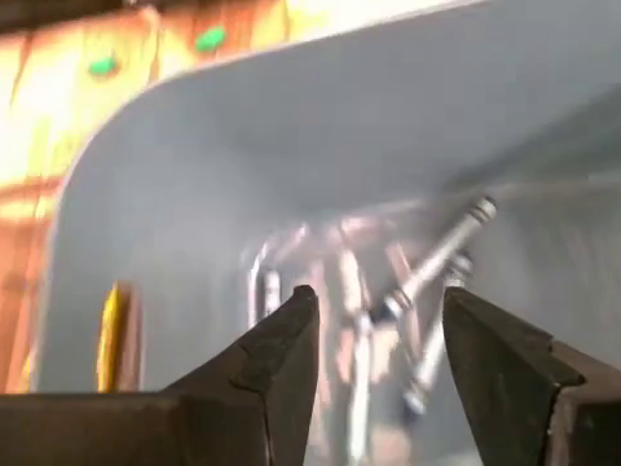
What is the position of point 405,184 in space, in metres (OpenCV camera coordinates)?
(0.050, -0.025, 0.217)

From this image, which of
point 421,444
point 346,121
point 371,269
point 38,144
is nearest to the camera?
point 346,121

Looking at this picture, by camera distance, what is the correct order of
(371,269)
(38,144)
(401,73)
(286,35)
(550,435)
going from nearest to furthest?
(550,435)
(401,73)
(371,269)
(286,35)
(38,144)

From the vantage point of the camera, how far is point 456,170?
0.207 meters

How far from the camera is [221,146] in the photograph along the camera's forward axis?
0.176m

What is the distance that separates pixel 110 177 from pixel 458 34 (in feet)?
0.421

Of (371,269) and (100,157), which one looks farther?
(371,269)

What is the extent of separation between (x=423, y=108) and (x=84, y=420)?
15.7 centimetres

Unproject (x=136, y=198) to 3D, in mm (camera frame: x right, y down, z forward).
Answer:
(-66, -13, 166)

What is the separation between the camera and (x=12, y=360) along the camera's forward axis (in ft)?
0.899

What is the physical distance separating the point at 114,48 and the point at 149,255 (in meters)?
0.234

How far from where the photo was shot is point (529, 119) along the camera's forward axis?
0.569ft

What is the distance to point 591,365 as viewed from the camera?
0.204 ft

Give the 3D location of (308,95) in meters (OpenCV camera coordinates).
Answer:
(0.000, -0.050, 0.154)

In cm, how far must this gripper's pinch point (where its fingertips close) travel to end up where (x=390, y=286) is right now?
11.1

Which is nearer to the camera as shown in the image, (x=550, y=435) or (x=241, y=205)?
(x=550, y=435)

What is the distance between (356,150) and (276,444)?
5.64 inches

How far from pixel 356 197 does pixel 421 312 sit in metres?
0.069

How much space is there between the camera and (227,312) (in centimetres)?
22.4

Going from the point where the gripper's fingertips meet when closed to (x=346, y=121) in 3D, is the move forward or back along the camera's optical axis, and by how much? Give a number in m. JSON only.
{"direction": "forward", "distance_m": 0.061}

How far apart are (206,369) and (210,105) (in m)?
0.115

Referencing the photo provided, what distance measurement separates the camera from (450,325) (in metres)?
0.097

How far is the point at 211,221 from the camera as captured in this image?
0.208 meters

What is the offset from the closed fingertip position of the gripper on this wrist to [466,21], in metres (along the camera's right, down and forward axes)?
(0.028, -0.085, 0.019)

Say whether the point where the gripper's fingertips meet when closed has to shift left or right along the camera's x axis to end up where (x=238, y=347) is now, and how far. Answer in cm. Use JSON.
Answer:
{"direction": "left", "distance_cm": 3.3}

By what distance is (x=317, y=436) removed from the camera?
0.206m

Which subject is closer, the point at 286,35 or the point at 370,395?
the point at 370,395
